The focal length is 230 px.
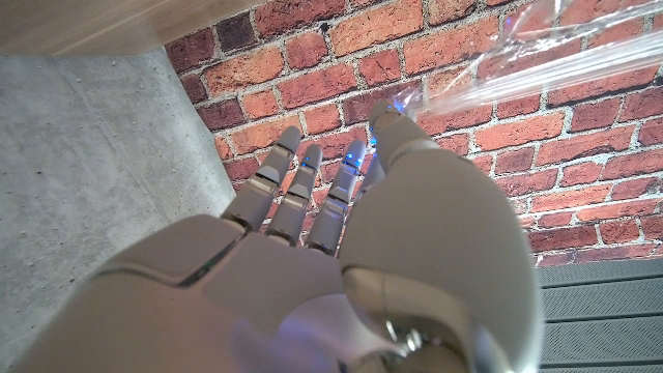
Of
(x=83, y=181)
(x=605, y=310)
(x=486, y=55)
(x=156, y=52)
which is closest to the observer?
(x=83, y=181)

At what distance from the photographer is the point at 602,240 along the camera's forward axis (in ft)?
2.119

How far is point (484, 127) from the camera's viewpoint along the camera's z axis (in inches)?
20.99

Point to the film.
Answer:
(539, 62)

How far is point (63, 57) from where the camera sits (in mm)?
409

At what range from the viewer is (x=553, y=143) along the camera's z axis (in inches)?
21.16

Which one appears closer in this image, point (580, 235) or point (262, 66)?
point (262, 66)

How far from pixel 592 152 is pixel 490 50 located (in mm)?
350

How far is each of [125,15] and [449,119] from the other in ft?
1.995

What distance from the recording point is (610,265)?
130.5 cm

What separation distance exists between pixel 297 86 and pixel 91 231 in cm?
46.6

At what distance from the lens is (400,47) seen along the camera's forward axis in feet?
1.563

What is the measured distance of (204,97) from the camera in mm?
557

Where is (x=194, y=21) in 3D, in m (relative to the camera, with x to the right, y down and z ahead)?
(-0.272, -0.308, 0.444)

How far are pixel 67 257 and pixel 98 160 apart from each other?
0.549 feet

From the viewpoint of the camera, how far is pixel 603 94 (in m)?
0.483

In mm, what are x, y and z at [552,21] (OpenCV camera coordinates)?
(408, -301, 434)

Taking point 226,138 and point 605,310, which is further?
point 605,310
